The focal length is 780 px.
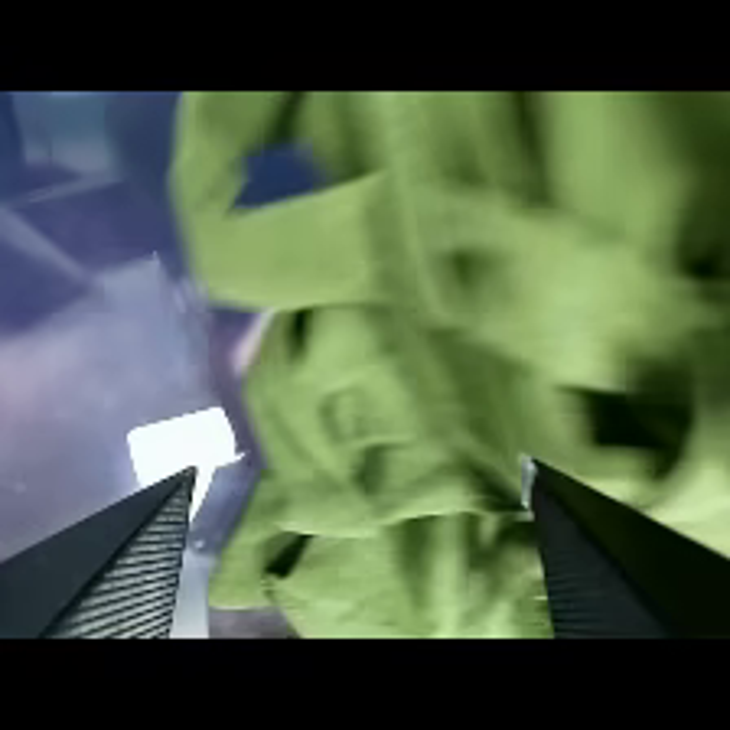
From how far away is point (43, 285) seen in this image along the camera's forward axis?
0.181m

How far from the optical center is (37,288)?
0.592 feet

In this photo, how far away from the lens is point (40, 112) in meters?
0.165

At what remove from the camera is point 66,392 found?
0.636ft

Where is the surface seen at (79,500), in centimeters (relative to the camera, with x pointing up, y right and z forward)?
(-3.3, -6.9, 20.7)

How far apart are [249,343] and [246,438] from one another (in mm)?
29

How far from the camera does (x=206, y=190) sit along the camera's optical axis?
0.167m

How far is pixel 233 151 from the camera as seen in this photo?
0.550 ft

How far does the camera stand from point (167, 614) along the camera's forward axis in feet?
0.375

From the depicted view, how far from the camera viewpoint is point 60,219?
176mm

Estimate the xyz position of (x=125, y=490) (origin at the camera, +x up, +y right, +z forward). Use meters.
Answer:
(-0.030, -0.058, 0.211)

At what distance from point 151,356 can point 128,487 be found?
0.126ft

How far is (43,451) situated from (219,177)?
85mm

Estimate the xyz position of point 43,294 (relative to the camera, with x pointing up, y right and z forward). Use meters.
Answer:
(0.019, -0.069, 0.182)

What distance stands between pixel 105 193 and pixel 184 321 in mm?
37

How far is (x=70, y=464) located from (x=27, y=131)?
3.28 inches

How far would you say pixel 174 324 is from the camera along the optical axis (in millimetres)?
197
